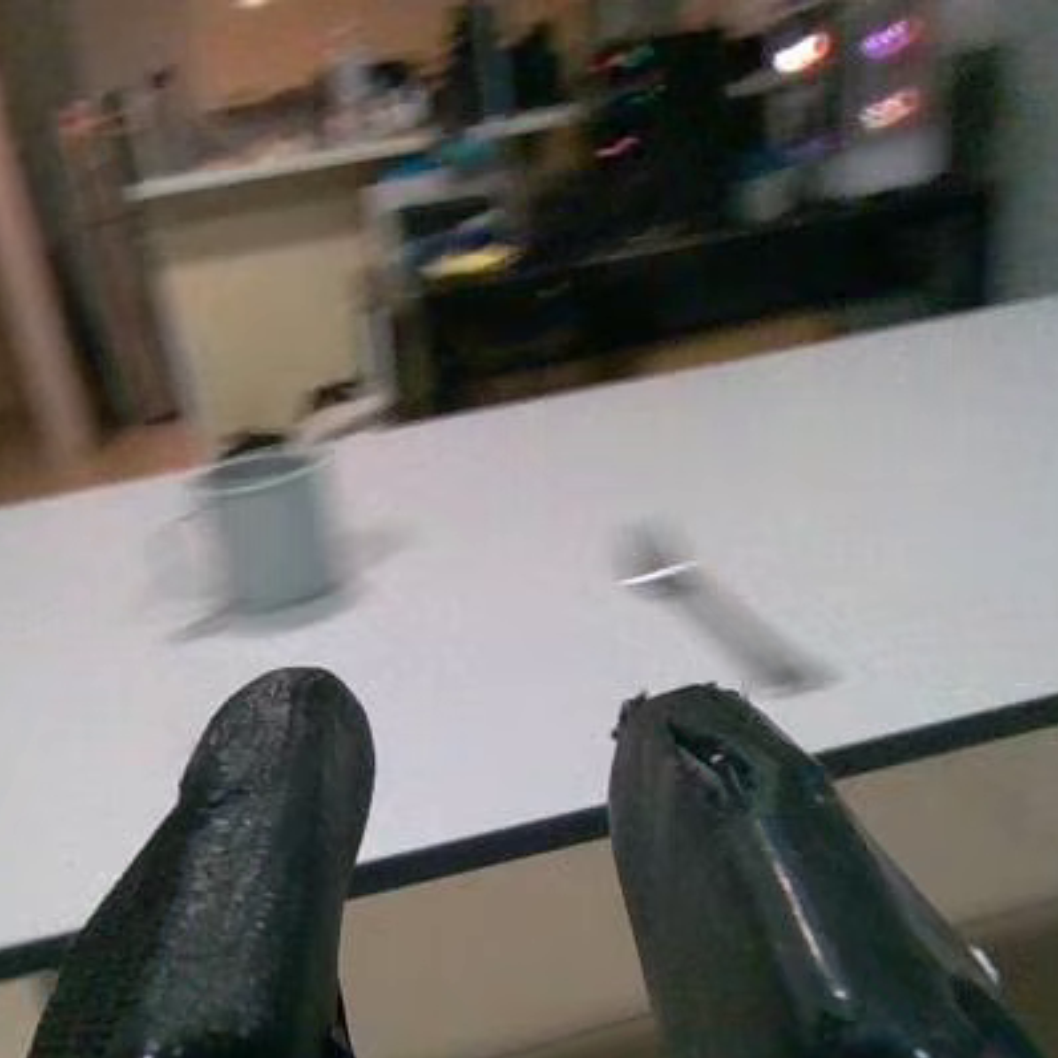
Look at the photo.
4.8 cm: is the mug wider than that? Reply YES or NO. YES.
